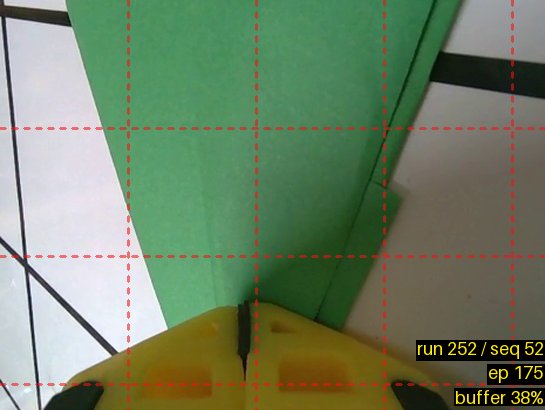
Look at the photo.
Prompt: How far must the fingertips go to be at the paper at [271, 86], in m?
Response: I'd put it at 0.049 m.

